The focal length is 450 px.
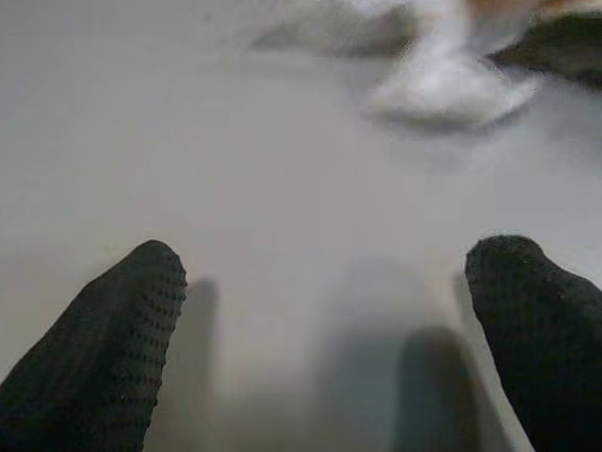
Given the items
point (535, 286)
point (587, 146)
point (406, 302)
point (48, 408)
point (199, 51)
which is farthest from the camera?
point (199, 51)

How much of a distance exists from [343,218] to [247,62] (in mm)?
108

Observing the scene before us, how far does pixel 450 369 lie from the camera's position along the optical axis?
0.324ft

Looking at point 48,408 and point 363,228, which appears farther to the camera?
point 363,228

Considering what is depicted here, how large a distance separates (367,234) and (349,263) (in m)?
0.012

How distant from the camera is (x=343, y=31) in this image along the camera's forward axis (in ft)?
0.678

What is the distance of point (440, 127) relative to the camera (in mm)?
160

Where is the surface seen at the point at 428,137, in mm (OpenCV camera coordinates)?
(44, -31, 156)

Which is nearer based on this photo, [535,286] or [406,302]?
[535,286]

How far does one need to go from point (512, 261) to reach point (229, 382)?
0.211 ft

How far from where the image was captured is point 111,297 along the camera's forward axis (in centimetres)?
7.2

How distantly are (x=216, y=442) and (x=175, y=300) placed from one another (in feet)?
0.103

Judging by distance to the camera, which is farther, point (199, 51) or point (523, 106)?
point (199, 51)

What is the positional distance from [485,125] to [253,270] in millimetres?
100

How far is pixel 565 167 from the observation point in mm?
143

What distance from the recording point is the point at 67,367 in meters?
0.059

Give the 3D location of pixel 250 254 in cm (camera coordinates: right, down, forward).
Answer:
(-1.4, 0.8, 12.3)

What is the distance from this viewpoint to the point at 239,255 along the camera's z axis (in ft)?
0.403

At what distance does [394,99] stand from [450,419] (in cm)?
11.0

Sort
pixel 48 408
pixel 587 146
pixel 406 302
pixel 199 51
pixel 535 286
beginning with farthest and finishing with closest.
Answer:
pixel 199 51 > pixel 587 146 > pixel 406 302 > pixel 535 286 > pixel 48 408

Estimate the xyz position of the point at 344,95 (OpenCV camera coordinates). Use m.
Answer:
(0.017, -0.052, 0.178)

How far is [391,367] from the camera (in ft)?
0.328

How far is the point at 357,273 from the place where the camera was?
11.7 centimetres
